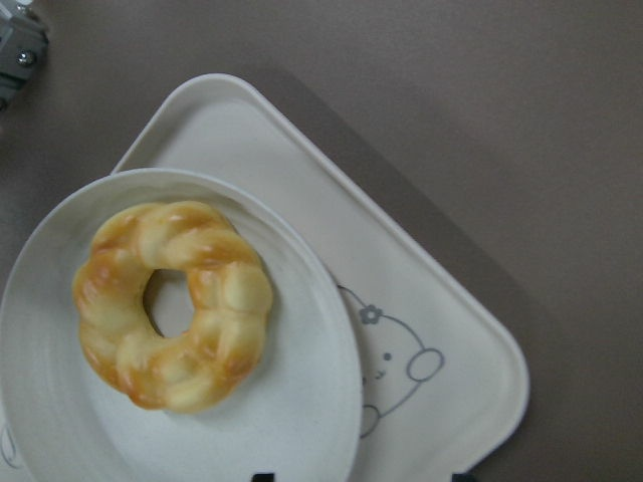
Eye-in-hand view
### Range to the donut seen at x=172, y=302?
Around 23.8 centimeters

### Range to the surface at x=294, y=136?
Around 20.8 centimeters

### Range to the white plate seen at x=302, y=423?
Around 21.6 centimeters

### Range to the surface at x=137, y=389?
Around 21.3 centimeters

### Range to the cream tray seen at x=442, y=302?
Around 19.6 centimeters

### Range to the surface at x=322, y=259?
Around 21.0 centimeters

